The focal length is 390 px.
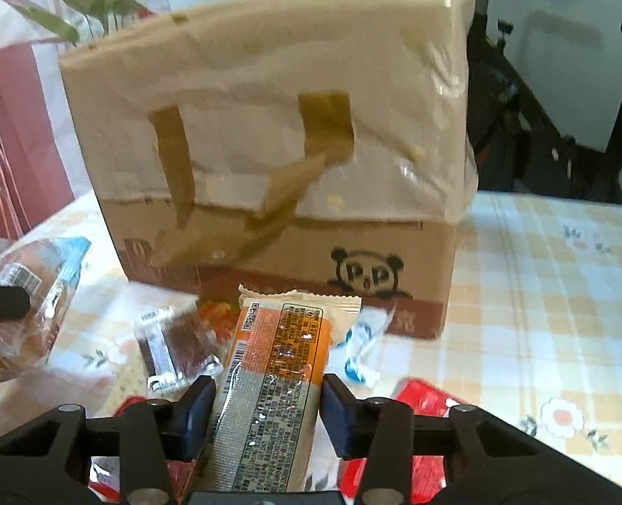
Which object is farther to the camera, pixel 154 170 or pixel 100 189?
pixel 100 189

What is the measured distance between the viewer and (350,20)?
0.557 ft

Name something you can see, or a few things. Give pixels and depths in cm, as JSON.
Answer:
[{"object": "box", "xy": [269, 147], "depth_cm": 22.5}, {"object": "dark brown packet", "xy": [174, 350], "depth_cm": 24.2}]

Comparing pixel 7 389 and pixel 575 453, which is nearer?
pixel 575 453

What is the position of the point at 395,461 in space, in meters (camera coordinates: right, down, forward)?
(0.017, 0.038, 0.066)

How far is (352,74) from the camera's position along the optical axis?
18.6 cm

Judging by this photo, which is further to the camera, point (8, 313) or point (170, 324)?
point (170, 324)

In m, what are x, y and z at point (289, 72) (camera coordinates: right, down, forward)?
(-0.009, -0.095, 0.197)

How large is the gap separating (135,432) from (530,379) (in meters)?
0.23

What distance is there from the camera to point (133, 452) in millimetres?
64

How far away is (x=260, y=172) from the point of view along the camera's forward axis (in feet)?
0.77

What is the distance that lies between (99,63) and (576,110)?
4.611 feet

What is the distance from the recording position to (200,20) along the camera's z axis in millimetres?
191

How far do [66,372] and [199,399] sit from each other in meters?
0.23

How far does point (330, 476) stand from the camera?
181 millimetres

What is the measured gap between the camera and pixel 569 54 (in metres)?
1.02

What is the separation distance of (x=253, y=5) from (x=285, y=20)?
20 mm

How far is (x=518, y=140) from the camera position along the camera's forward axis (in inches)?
44.52
